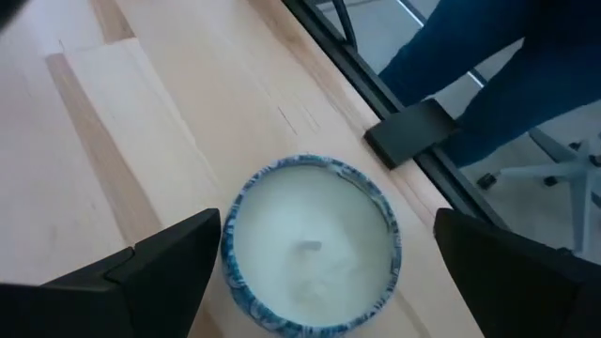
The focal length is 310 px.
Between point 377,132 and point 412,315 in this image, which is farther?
point 377,132

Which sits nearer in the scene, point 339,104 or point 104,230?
point 104,230

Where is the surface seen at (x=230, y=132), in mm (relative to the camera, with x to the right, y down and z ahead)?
(-39, -21, 164)

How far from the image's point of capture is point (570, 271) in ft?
0.201

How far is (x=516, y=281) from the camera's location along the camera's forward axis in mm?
71

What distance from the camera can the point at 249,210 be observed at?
0.359 feet

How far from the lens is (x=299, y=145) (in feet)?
0.557

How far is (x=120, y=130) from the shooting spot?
0.494 ft

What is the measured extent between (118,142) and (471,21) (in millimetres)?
663

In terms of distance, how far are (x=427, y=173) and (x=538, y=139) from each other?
60.55 inches

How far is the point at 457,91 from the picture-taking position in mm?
1432

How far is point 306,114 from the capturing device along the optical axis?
18.2 cm

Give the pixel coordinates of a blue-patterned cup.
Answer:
[313,246]

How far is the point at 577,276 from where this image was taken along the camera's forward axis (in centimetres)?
6.0

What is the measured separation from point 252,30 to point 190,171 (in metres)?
0.115

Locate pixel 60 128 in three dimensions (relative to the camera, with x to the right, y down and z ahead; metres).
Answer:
(-0.116, -0.021, 0.144)

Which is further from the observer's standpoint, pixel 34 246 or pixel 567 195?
pixel 567 195

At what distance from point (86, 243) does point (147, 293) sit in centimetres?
7.8
